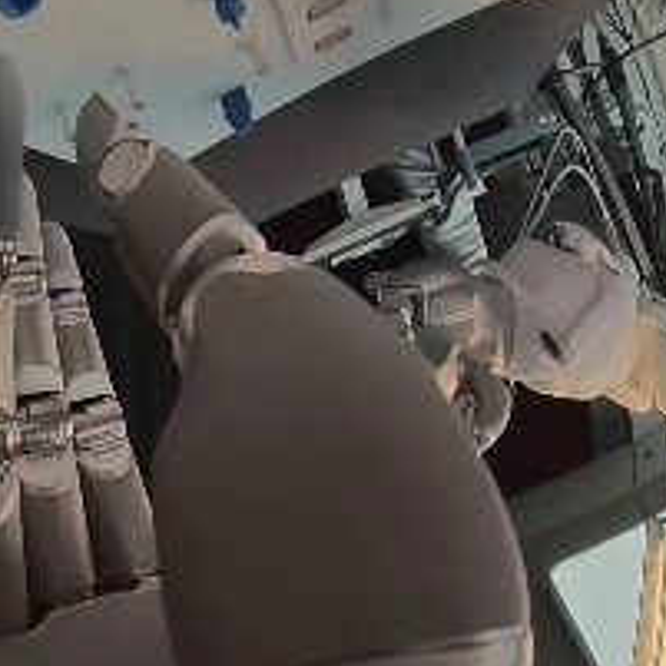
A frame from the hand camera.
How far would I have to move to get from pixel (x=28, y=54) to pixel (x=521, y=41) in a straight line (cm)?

Approximately 46.3 cm

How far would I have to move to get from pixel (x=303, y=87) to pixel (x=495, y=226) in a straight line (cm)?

Approximately 146.1 cm

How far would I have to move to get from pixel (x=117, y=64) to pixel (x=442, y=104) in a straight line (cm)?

Approximately 42.7 cm

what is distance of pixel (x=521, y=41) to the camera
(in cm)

Approximately 43.3 cm

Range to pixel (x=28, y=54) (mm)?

Approximately 149 mm

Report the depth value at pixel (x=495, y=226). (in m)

Approximately 1.642 m

